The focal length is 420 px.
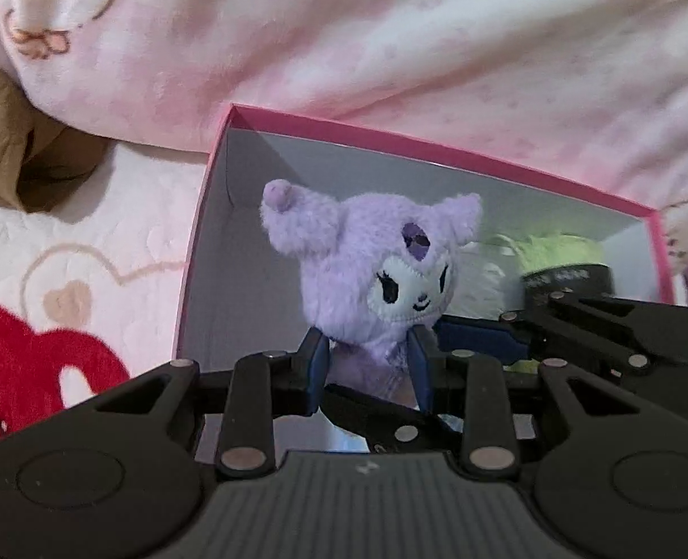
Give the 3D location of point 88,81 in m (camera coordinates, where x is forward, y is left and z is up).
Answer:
(0.174, 0.135, 0.098)

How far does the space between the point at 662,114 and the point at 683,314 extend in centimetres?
15.3

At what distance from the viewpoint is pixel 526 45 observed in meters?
0.178

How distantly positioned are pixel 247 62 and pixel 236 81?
13 millimetres

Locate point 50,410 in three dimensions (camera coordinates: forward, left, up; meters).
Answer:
(0.209, 0.182, -0.085)

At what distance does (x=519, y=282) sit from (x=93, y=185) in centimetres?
30.0

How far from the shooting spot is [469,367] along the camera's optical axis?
10.0 centimetres

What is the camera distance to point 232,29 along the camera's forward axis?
0.553 feet

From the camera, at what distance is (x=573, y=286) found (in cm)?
24.5

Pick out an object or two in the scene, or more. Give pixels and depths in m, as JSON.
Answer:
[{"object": "bear-print bedspread", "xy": [21, 351], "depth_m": 0.210}, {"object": "open pink box", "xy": [473, 159], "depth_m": 0.201}, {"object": "purple plush toy", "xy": [379, 271], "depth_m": 0.147}, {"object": "pink pillow", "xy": [418, 12], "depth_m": 0.171}]

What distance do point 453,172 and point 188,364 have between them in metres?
0.167

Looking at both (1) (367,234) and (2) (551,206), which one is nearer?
(1) (367,234)

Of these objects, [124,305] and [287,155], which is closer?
[287,155]

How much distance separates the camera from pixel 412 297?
156mm

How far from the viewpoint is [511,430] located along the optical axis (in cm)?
6.7

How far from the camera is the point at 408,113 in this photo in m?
0.220

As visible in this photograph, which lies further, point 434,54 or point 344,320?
point 434,54

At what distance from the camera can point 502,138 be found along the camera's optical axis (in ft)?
0.766
